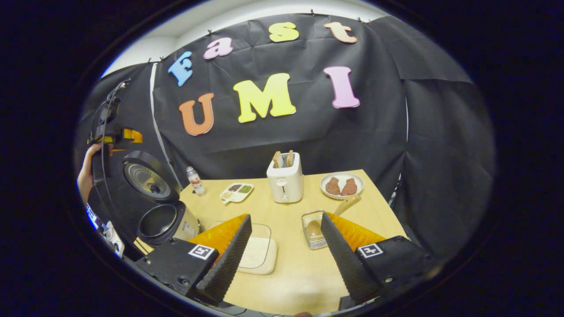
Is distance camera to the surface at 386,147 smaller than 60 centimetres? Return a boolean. False
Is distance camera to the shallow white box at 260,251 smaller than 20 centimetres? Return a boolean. False
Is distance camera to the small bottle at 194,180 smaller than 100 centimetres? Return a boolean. True
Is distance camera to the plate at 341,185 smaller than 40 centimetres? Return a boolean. False
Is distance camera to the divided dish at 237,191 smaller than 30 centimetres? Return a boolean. False
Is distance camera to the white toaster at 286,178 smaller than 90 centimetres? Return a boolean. True
